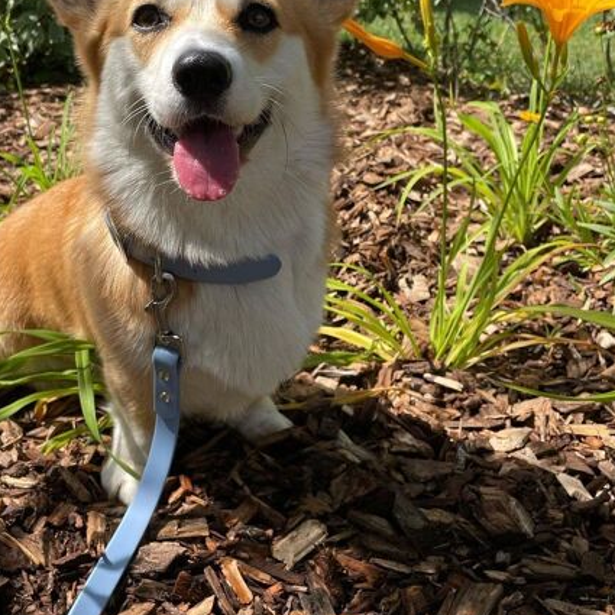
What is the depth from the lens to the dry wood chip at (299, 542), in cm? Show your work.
Edge pixels: (277, 561), (323, 523)
Real size across the view ≈ 3.9 cm
Size in the image = √((323 − 277)² + (561 − 523)²) = 60 px
Focal length ≈ 880 px
Depth = focal length × real size / size in the image = 880 × 3.9 / 60 = 57.2 cm
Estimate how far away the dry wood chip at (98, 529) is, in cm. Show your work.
Edge pixels: (96, 509), (96, 555)
Real size across the view ≈ 3.0 cm
Size in the image = 555 − 509 = 46 px
Depth = focal length × real size / size in the image = 880 × 3.0 / 46 = 57.4 cm
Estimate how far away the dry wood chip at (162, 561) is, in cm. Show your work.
Edge pixels: (136, 555), (183, 555)
Real size across the view ≈ 3.0 cm
Size in the image = 183 − 136 = 47 px
Depth = focal length × real size / size in the image = 880 × 3.0 / 47 = 56.2 cm
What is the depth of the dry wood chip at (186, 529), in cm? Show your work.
Edge pixels: (157, 531), (209, 527)
Real size across the view ≈ 3.4 cm
Size in the image = √((209 − 157)² + (531 − 527)²) = 52 px
Depth = focal length × real size / size in the image = 880 × 3.4 / 52 = 57.5 cm
